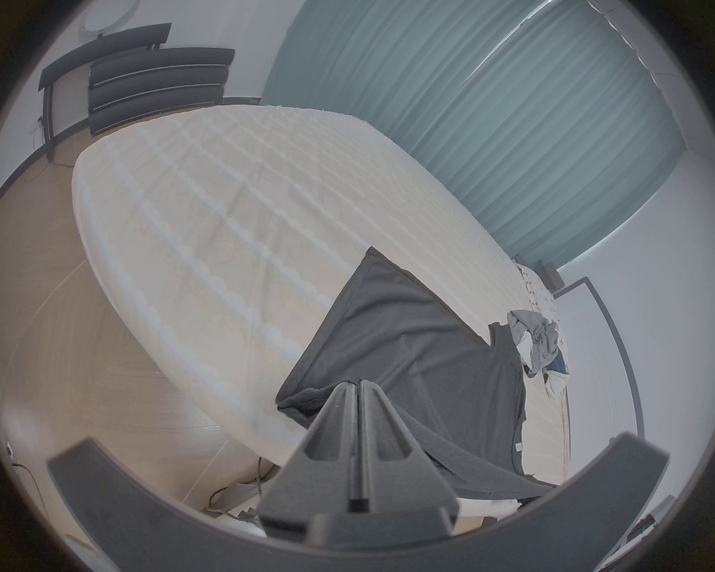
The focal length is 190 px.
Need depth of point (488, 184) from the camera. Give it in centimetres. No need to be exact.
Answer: 120 cm.
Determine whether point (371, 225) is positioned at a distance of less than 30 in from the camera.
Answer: yes
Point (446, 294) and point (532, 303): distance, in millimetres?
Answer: I'd say 999 mm.
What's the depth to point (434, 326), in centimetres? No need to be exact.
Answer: Around 33 cm.
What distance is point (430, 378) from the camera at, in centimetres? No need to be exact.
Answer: I'd say 27 cm.
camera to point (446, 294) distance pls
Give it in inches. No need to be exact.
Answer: I'd say 17 in.
